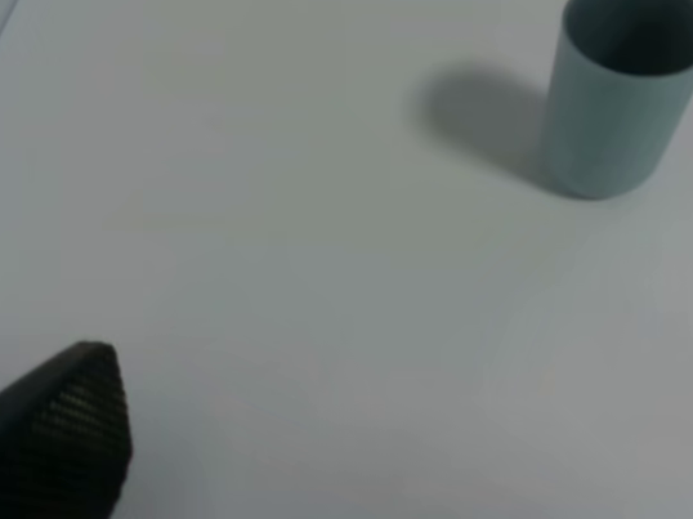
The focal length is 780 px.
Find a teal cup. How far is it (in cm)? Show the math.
Position in the image: (629, 80)
Edge pixels: (552, 71), (687, 105)
Span in the image = √((687 - 552)² + (105 - 71)²) = 139 px
True span ≈ 6.3 cm
Depth = focal length × true span / span in the image = 780 × 6.3 / 139 = 35.4 cm
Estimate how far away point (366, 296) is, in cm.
38.5
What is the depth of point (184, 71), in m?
0.48
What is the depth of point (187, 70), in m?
0.48
